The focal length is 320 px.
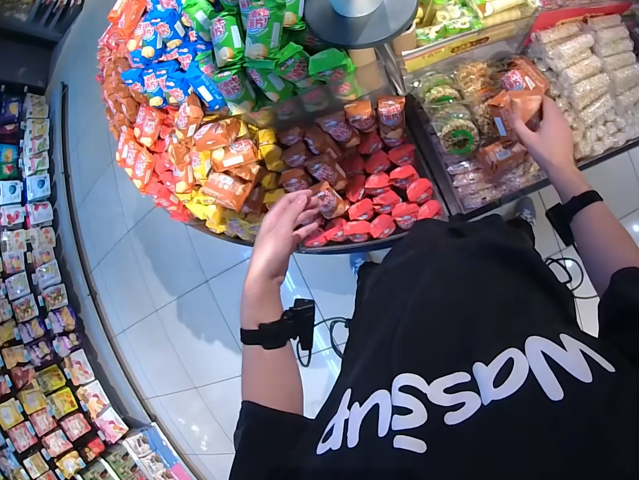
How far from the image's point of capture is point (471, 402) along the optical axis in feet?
0.64

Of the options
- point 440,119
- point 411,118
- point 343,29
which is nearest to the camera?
point 343,29

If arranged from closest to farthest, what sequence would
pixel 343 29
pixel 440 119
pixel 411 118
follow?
pixel 343 29, pixel 440 119, pixel 411 118

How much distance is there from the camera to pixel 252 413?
389mm

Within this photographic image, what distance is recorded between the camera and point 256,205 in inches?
25.90

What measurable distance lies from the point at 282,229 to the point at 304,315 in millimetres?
120

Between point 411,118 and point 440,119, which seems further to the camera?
point 411,118

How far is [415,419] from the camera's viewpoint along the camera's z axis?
20.1cm

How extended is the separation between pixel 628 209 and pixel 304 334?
1876 mm

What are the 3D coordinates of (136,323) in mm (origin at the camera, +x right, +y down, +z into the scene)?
(-1395, 594, 2019)

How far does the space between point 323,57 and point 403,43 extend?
5.75 inches

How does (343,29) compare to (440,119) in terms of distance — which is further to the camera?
(440,119)

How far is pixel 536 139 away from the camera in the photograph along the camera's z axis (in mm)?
389

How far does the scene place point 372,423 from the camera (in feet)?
0.73

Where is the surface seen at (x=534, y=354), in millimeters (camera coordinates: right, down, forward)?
(167, 94, 198)

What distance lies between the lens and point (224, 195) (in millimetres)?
585

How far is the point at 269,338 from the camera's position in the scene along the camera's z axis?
1.322ft

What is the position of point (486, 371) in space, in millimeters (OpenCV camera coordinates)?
(128, 106, 210)

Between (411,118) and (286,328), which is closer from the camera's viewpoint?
(286,328)

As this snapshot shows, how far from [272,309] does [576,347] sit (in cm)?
34.9

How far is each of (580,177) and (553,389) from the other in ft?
1.17

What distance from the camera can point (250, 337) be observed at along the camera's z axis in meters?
0.40

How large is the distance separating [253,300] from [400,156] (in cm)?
43.7
